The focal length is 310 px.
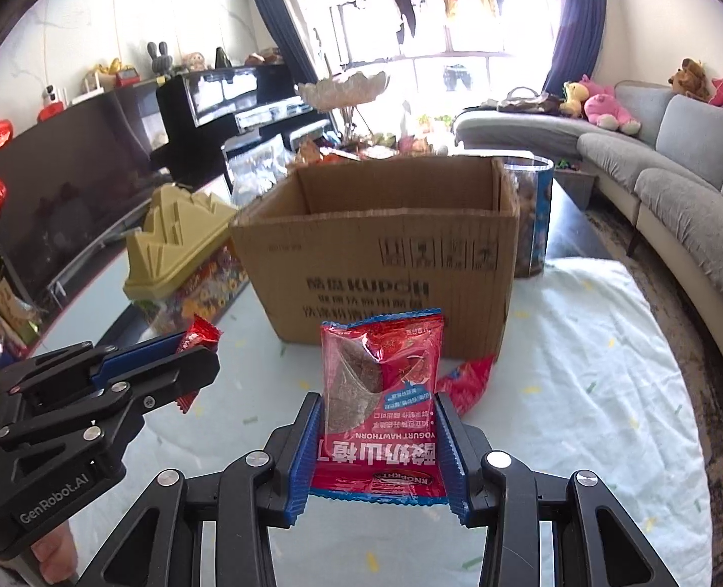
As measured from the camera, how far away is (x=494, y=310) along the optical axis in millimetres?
222

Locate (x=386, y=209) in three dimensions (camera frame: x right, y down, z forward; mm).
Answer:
(28, -98, 351)

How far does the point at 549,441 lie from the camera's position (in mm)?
189

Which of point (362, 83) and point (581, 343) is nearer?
point (581, 343)

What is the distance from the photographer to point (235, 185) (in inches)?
20.20

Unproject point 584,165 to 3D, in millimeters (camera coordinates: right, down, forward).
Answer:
(1210, -739, 1287)

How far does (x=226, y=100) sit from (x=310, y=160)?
1.71 metres

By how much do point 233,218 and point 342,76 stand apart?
38.4 cm

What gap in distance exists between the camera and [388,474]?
9.2 centimetres

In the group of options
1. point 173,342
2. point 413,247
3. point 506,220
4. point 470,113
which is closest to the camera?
point 173,342

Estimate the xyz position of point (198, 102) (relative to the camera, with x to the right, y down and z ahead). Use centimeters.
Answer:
(-96.7, -114.1, 139.1)

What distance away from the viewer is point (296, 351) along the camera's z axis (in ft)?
1.07

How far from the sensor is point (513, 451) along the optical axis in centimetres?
19.2

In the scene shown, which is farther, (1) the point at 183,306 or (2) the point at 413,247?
(1) the point at 183,306

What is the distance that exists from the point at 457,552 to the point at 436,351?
0.495ft

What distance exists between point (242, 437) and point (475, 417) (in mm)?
206

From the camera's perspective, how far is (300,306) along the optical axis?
287mm

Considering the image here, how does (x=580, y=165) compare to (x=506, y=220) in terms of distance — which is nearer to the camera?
(x=506, y=220)

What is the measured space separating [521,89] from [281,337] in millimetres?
3815

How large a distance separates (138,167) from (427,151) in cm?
170.1

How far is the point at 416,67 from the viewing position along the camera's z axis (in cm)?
320.6

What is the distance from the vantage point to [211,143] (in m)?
1.46

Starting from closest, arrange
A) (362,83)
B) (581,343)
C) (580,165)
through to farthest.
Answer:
(581,343)
(362,83)
(580,165)
